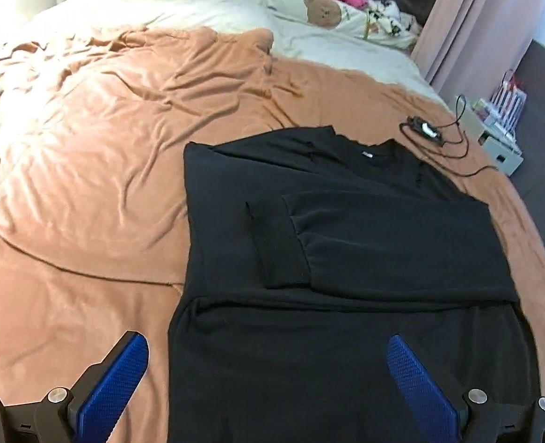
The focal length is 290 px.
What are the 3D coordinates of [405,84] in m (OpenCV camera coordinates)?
(0.476, -0.500, 0.877)

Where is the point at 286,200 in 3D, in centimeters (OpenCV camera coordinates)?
(1.7, -2.6, 35.5)

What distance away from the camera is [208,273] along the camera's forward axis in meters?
0.27

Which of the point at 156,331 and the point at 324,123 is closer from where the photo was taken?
the point at 156,331

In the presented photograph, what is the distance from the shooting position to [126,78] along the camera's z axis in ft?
1.51

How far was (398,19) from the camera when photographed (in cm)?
118.8

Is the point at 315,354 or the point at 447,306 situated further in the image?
the point at 447,306

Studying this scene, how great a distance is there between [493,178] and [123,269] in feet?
2.57

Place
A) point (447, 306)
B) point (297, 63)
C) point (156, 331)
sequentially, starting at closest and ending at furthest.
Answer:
point (156, 331) < point (447, 306) < point (297, 63)

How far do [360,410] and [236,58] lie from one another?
0.69m

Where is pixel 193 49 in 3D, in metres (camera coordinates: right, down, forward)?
(-0.184, -0.417, 0.590)

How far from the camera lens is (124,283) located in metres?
0.25

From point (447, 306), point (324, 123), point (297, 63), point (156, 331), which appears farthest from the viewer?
point (297, 63)

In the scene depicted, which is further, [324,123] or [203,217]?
[324,123]

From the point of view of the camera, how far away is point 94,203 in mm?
302

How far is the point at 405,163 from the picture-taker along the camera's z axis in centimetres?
49.8

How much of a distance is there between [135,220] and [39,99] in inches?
15.02

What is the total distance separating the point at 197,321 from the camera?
23.5 centimetres

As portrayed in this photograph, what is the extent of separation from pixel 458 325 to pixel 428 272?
82 mm

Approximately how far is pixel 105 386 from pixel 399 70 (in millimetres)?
1265

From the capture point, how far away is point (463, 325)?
30.1 cm

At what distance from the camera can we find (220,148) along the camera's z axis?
1.337 feet

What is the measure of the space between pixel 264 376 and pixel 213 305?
0.08m
